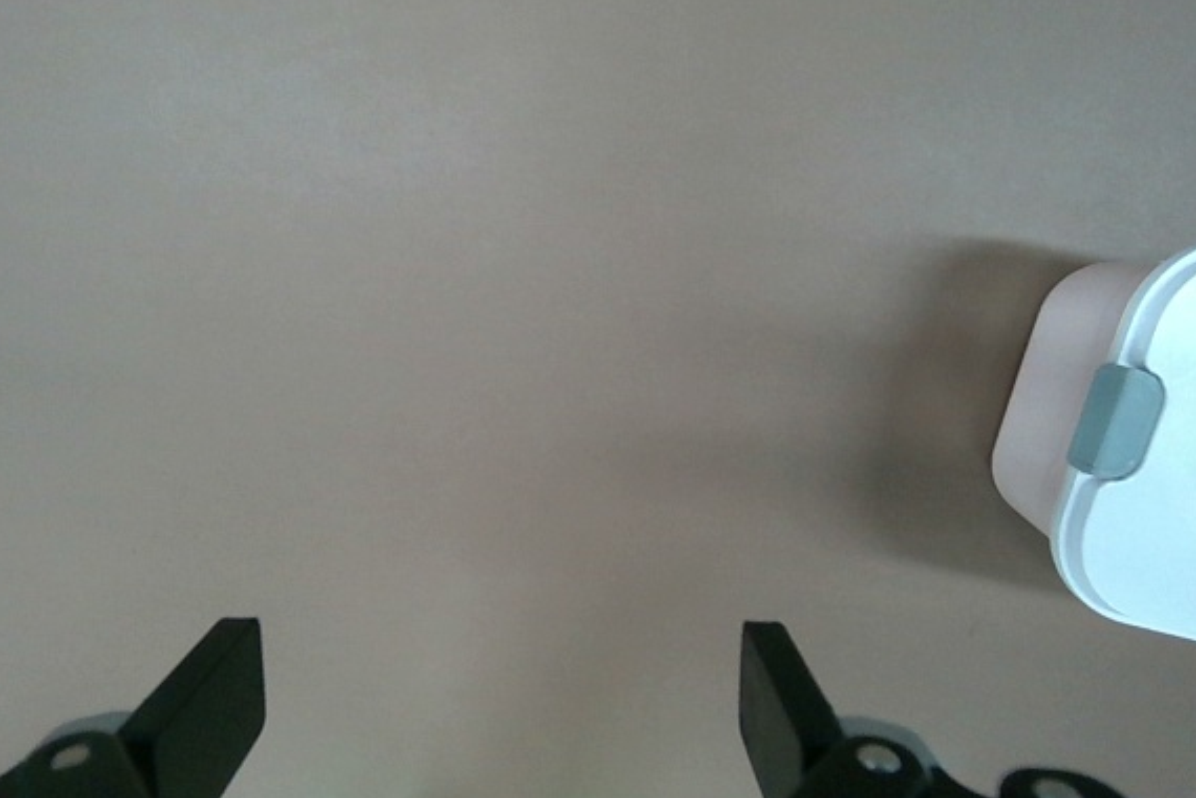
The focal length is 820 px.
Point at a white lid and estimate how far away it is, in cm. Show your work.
Location: (1136, 526)
Edges: (1134, 297), (1134, 622)
Apparent size = 622 - 297 = 325 px
Physical size ≈ 19.8 cm
Distance from the camera = focal length * physical size / apparent size = 820 * 19.8 / 325 = 50.0 cm
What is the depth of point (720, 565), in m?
0.643
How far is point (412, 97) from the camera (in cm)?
58.6
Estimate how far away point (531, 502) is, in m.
0.637
